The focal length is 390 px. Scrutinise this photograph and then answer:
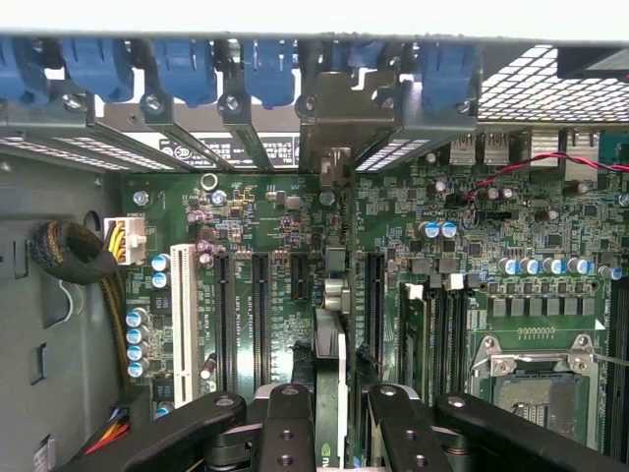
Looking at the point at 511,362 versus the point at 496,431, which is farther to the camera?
the point at 511,362

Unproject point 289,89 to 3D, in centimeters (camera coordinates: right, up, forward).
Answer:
(-0.6, 3.6, 9.3)

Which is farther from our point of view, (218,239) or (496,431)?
(218,239)

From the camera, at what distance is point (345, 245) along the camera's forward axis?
207 millimetres

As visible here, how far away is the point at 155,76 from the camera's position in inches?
3.76

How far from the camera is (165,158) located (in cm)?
16.4

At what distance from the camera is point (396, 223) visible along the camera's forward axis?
214 millimetres

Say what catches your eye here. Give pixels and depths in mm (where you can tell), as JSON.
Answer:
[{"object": "gpu", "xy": [332, 360]}, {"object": "wires", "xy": [75, 251]}, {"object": "green board", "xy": [549, 226], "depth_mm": 217}]

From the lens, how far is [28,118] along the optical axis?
9.7 centimetres

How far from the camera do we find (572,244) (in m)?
0.22

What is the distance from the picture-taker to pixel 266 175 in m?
0.21

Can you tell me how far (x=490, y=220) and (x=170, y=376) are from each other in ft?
0.65

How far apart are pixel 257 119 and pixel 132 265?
13.8 centimetres

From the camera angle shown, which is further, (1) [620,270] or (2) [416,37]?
(1) [620,270]

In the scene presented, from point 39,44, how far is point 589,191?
0.839 feet

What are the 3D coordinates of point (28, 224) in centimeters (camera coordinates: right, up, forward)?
(-10.8, 0.6, 14.5)

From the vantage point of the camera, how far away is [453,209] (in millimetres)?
214

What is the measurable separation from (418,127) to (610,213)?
0.18 m
